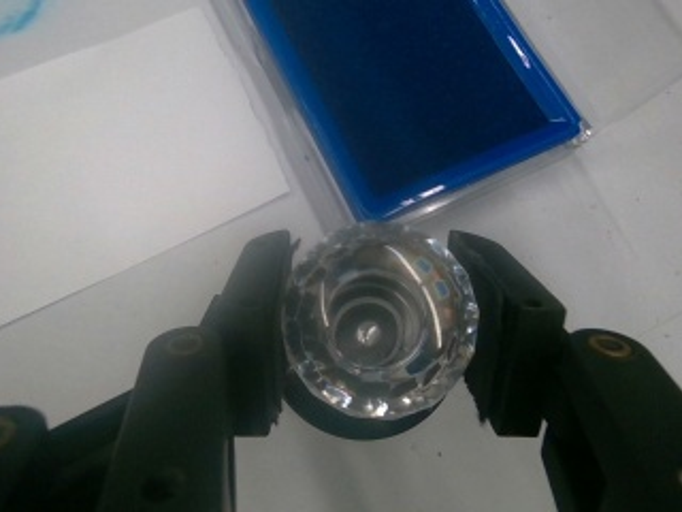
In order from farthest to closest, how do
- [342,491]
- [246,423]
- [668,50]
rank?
[668,50] → [342,491] → [246,423]

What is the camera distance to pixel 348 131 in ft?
0.49

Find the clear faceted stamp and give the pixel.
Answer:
(376,321)

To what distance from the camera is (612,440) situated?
0.06 metres

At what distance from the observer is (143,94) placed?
0.540 feet

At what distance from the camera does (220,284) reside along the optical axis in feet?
0.49

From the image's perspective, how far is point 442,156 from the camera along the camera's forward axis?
15.0 cm

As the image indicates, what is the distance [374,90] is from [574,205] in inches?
3.18

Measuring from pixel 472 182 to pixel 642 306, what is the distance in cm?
7.2

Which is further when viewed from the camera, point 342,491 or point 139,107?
point 139,107

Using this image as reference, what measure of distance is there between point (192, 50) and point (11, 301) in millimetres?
107

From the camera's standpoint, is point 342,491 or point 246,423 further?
point 342,491

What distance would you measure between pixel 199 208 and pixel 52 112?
6.5 cm

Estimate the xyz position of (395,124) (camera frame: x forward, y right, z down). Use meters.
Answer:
(0.152, 0.018, -0.043)

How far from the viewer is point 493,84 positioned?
0.519ft

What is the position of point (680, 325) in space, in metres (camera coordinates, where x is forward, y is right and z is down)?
(0.155, 0.113, 0.023)

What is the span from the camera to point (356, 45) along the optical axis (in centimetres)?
15.9

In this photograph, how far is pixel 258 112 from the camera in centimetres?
16.5
